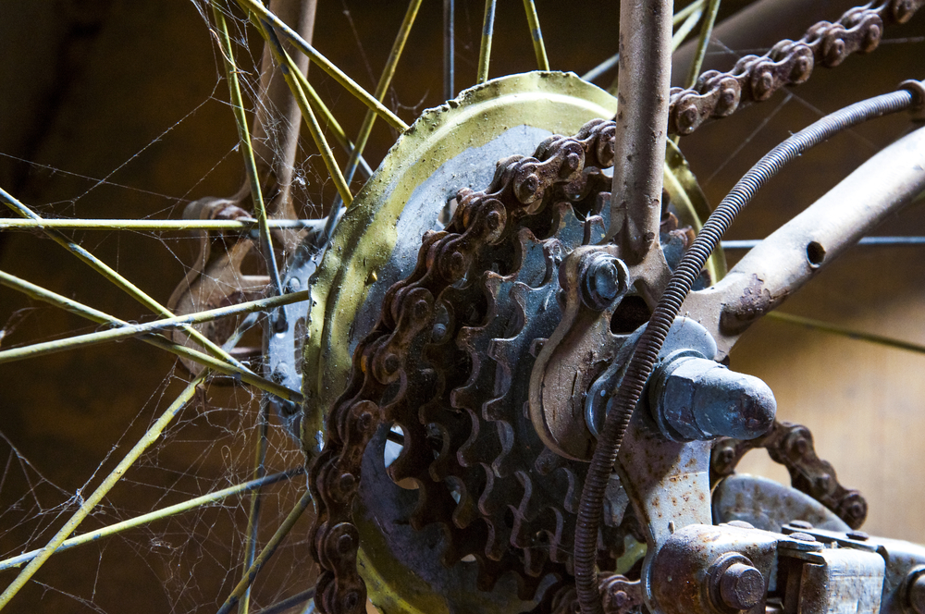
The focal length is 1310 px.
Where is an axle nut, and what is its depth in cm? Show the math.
Position in the image: (709, 401)
Endpoints: (650, 391), (776, 412)
Apparent size = √((776 - 650)² + (412 - 391)²) = 128 px
True size ≈ 2.4 cm
Depth = focal length · true size / apparent size = 1310 · 2.4 / 128 = 24.6 cm
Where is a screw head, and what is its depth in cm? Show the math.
Position in the image: (603, 280)
Endpoints: (593, 308), (612, 256)
Apparent size = √((612 - 593)² + (308 - 256)²) = 55 px
True size ≈ 1.1 cm
Depth = focal length · true size / apparent size = 1310 · 1.1 / 55 = 26.2 cm
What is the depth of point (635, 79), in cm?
26.3
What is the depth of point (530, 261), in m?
0.28
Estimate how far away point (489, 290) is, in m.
0.27
